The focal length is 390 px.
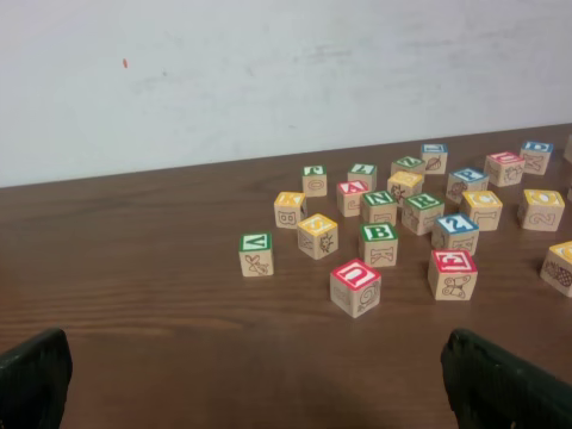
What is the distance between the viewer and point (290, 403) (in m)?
0.260

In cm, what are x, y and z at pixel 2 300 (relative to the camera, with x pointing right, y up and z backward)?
(-28.7, -8.8, -36.7)

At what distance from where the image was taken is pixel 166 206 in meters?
0.506

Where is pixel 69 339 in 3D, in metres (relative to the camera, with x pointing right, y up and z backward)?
(-0.187, -0.108, -0.319)

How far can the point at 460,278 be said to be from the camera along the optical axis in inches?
12.51

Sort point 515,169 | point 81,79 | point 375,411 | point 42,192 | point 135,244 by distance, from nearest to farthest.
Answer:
point 375,411 < point 135,244 < point 515,169 < point 81,79 < point 42,192

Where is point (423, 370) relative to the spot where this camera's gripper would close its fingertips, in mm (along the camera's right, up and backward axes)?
(104, -75, -182)

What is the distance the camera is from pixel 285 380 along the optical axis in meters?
0.275

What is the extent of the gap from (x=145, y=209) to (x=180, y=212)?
0.055 meters

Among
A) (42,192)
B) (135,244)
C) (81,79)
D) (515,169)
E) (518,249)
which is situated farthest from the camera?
(42,192)

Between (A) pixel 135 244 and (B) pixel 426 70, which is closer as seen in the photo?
(A) pixel 135 244

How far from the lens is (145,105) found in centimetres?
56.5

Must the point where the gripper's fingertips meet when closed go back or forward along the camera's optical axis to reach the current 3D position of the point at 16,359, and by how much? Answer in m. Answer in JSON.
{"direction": "back", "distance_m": 0.024}

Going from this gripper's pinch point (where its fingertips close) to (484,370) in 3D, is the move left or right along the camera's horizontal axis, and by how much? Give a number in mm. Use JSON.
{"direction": "right", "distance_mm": 50}

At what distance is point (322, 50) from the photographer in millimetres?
548

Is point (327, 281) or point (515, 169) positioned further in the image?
point (515, 169)

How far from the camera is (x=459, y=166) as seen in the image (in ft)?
1.764

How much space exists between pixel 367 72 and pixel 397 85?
50 mm

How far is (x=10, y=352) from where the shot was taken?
0.073 m

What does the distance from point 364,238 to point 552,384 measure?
295 millimetres

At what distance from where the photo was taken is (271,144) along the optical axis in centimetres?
61.3

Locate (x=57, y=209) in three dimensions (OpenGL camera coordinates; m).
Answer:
(-0.329, 0.008, -0.530)

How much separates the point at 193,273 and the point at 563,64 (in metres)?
0.596

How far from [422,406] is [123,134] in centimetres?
53.6

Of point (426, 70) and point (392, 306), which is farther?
point (426, 70)

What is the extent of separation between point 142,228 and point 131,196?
0.327 ft

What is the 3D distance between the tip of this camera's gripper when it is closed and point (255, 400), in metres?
0.193
